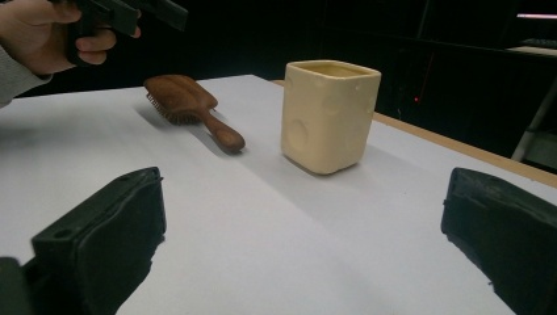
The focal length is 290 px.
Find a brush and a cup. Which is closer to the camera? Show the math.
Brush: at (191, 104), depth: about 40.3 cm
Cup: at (329, 114), depth: about 27.7 cm
Compare the depths: 27.7 < 40.3
Closer to the camera: cup
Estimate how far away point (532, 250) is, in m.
0.056
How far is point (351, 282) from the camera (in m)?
0.196
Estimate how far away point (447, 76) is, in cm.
167.8
